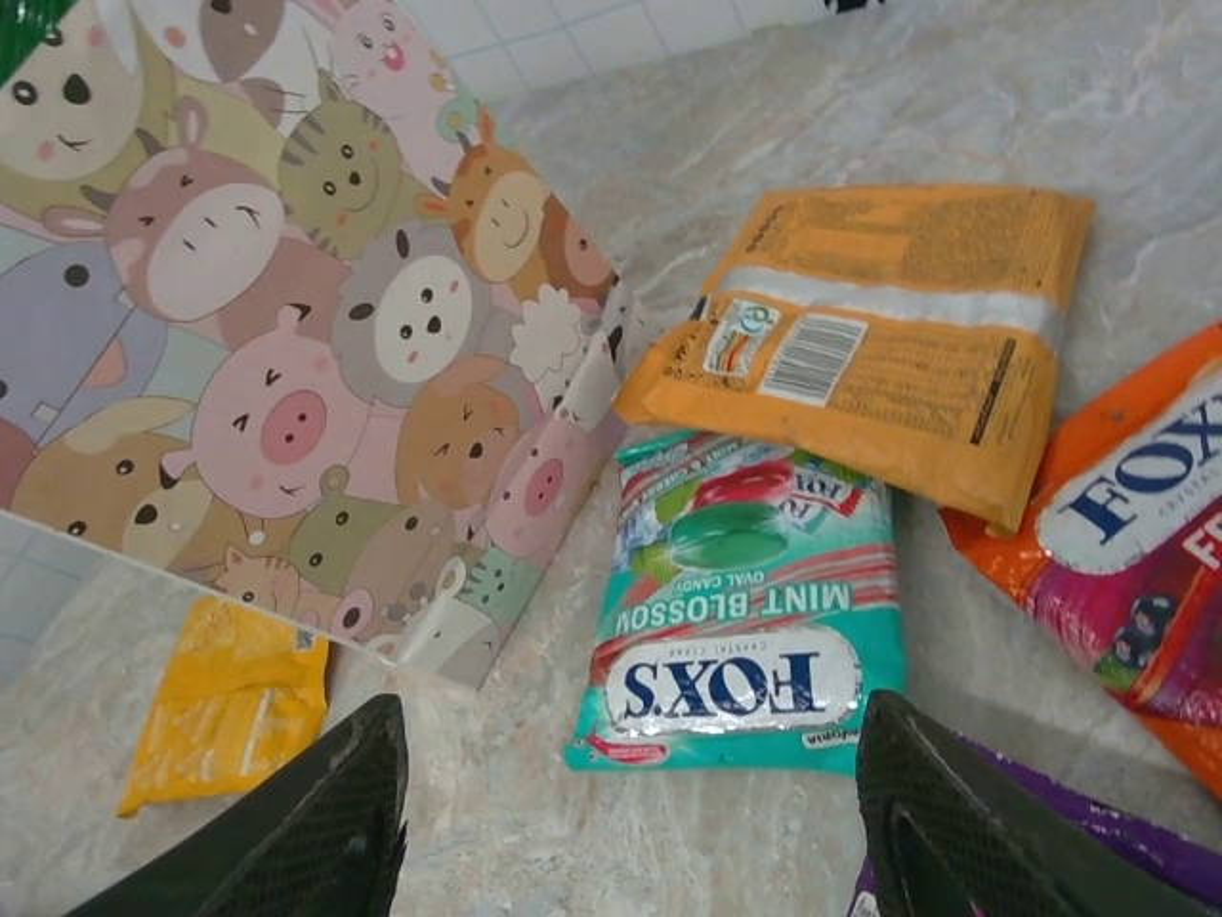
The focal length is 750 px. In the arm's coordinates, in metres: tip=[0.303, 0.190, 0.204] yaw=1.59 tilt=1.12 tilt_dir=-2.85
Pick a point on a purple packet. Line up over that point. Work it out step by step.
Purple packet: at (1159, 851)
Where the gripper would land: (936, 869)
Error right in the image ≈ 0.060 m
Error up in the image ≈ 0.000 m
Image right, in the arm's axes = (cos(yaw), sin(yaw)) = (cos(1.59), sin(1.59)) = (-0.019, 1.000)
Image up, in the arm's axes = (-sin(yaw), cos(yaw)) = (-1.000, -0.019)
Move = error right × image right + error up × image up = 0.060 × (-0.019, 1.000) + 0.000 × (-1.000, -0.019) = (-0.001, 0.060) m
Goal = tip + move = (0.303, 0.190) + (-0.001, 0.060) = (0.302, 0.250) m
Length of the move = √((-0.001)² + 0.060²) = 0.060 m
Lined up to begin with (within 0.02 m)? 0.060 ≥ 0.02, so no
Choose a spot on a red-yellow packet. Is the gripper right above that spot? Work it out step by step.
Red-yellow packet: at (1114, 558)
Where the gripper would land: (936, 869)
Error right in the image ≈ 0.076 m
Error up in the image ≈ 0.080 m
Image right, in the arm's axes = (cos(yaw), sin(yaw)) = (cos(1.59), sin(1.59)) = (-0.019, 1.000)
Image up, in the arm's axes = (-sin(yaw), cos(yaw)) = (-1.000, -0.019)
Move = error right × image right + error up × image up = 0.076 × (-0.019, 1.000) + 0.080 × (-1.000, -0.019) = (-0.081, 0.074) m
Goal = tip + move = (0.303, 0.190) + (-0.081, 0.074) = (0.222, 0.264) m
Length of the move = √((-0.081)² + 0.074²) = 0.110 m
Lined up (within 0.02 m)? 0.110 ≥ 0.02, so no
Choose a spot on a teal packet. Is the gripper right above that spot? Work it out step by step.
Teal packet: at (749, 625)
Where the gripper would land: (936, 869)
Error right in the image ≈ -0.041 m
Error up in the image ≈ 0.076 m
Image right, in the arm's axes = (cos(yaw), sin(yaw)) = (cos(1.59), sin(1.59)) = (-0.019, 1.000)
Image up, in the arm's axes = (-sin(yaw), cos(yaw)) = (-1.000, -0.019)
Move = error right × image right + error up × image up = -0.041 × (-0.019, 1.000) + 0.076 × (-1.000, -0.019) = (-0.075, -0.042) m
Goal = tip + move = (0.303, 0.190) + (-0.075, -0.042) = (0.228, 0.148) m
Length of the move = √((-0.075)² + (-0.042)²) = 0.086 m
Lined up (within 0.02 m)? 0.086 ≥ 0.02, so no
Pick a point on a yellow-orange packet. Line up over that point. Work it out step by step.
Yellow-orange packet: at (875, 329)
Where the gripper would land: (936, 869)
Error right in the image ≈ 0.026 m, ignoring height (the point only appears left of the landing spot because of the viewpoint)
Error up in the image ≈ 0.187 m
Image right, in the arm's axes = (cos(yaw), sin(yaw)) = (cos(1.59), sin(1.59)) = (-0.019, 1.000)
Image up, in the arm's axes = (-sin(yaw), cos(yaw)) = (-1.000, -0.019)
Move = error right × image right + error up × image up = 0.026 × (-0.019, 1.000) + 0.187 × (-1.000, -0.019) = (-0.187, 0.022) m
Goal = tip + move = (0.303, 0.190) + (-0.187, 0.022) = (0.116, 0.212) m
Length of the move = √((-0.187)² + 0.022²) = 0.188 m
Lined up to begin with (within 0.02 m)? 0.188 ≥ 0.02, so no
